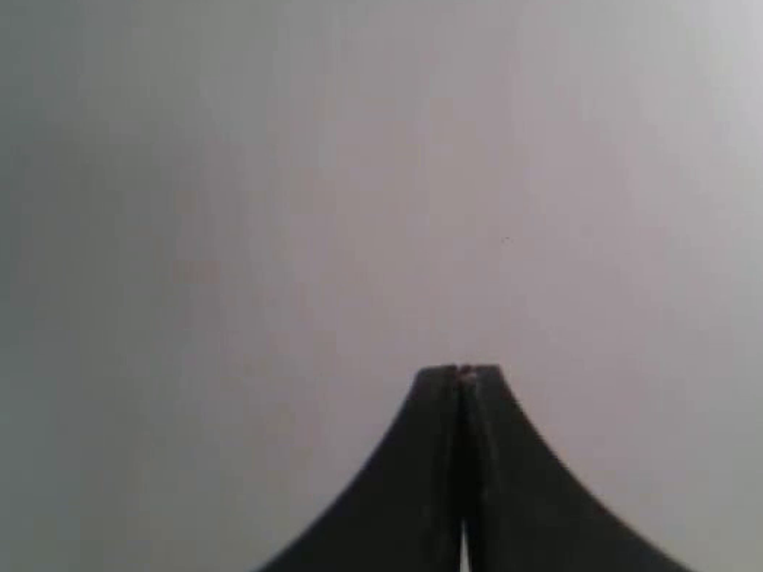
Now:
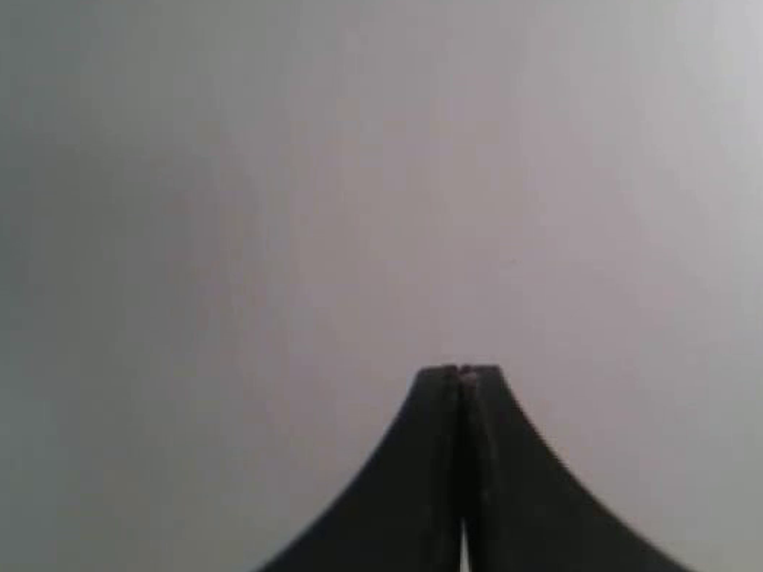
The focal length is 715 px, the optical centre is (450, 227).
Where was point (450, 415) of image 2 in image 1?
on the gripper
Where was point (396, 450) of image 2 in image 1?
on the gripper
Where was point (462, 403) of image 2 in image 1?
on the gripper
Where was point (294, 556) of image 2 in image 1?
on the gripper
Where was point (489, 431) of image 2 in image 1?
on the gripper
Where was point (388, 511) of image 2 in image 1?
on the gripper
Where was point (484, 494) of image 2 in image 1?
on the gripper
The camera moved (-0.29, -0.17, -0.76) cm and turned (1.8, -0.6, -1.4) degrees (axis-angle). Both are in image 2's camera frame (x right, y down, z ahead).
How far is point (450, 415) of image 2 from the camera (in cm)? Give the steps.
In image 1: it moves with the camera, so can't triangulate
Depth ≈ 9.8 cm
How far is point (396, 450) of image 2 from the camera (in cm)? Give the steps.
In image 1: it moves with the camera, so can't triangulate
Depth ≈ 8.8 cm
